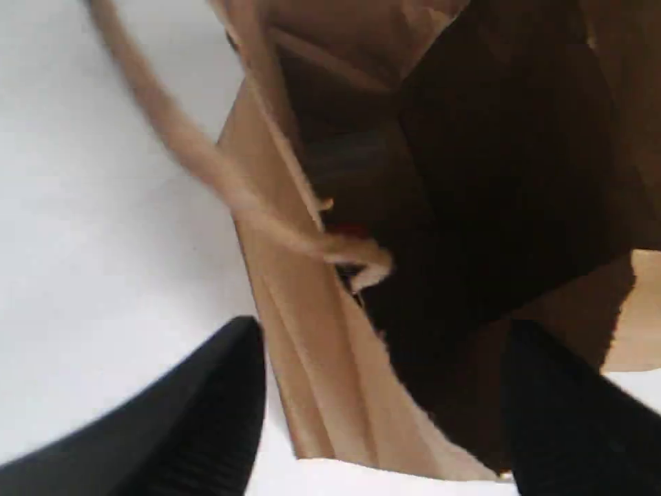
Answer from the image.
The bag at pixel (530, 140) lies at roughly thirty-four centimetres from the camera.
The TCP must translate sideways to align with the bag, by eight centimetres to the right.
